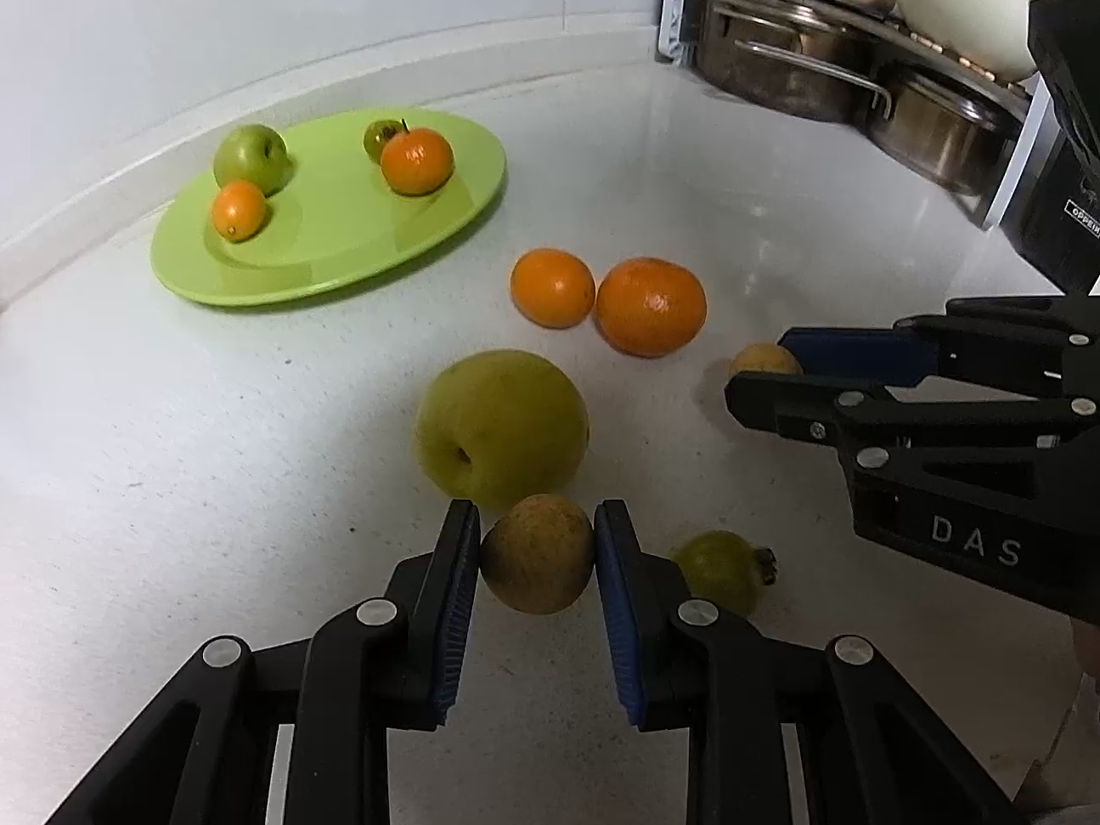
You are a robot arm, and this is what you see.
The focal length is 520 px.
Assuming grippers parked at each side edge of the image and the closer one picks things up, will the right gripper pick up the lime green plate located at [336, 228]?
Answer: No.
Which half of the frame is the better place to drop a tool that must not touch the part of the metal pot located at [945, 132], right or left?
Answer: Left.
